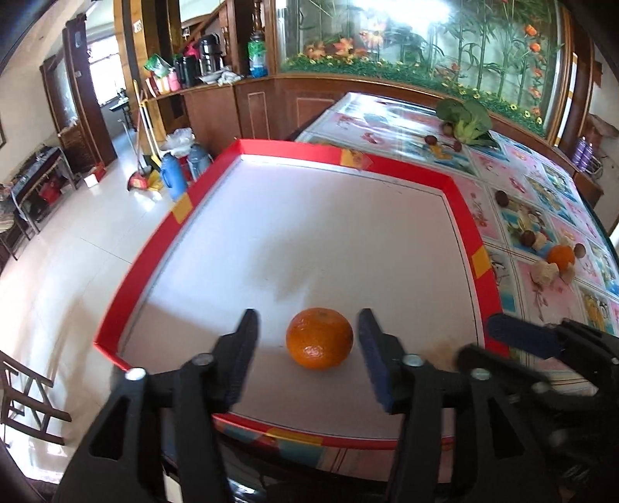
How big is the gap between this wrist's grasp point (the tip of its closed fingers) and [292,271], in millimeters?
48

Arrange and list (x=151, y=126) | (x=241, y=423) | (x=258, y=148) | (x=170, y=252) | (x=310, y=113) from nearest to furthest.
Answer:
(x=241, y=423) < (x=170, y=252) < (x=258, y=148) < (x=310, y=113) < (x=151, y=126)

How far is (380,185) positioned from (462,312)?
162mm

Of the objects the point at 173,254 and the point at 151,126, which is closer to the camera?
the point at 173,254

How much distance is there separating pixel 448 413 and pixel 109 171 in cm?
344.3

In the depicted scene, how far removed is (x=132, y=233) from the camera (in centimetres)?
132.2

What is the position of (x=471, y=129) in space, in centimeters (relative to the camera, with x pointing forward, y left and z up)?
(35.5, -34.0, 26.0)

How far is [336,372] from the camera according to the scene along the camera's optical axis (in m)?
0.126

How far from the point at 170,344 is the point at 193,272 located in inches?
2.31

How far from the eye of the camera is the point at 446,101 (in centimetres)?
35.4

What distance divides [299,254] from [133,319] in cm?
13.7

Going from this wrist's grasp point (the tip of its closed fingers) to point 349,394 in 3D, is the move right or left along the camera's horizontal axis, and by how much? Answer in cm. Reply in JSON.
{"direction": "right", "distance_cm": 2.5}

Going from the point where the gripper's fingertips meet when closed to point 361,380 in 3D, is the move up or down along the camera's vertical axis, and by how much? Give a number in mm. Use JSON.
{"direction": "down", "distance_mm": 38}

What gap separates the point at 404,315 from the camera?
0.491 feet

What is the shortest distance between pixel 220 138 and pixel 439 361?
1.635 metres

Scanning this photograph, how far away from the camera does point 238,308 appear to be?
15.1cm

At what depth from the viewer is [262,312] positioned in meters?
0.150

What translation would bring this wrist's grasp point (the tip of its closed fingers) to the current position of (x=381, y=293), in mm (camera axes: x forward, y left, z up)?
(30, -53, 8)

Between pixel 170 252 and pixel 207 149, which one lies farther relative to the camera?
pixel 207 149

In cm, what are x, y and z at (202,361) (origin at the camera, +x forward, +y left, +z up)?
(7.1, 3.6, -3.7)

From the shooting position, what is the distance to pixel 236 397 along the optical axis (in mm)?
69

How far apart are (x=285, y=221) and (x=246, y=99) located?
4.454 feet

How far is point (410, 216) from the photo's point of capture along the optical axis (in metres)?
0.217

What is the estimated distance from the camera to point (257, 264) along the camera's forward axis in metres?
0.174

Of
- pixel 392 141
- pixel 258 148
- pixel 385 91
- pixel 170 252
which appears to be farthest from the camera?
pixel 385 91

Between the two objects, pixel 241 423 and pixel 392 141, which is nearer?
pixel 241 423

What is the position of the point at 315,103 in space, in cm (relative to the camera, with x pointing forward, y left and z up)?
(117.6, -5.0, 88.1)
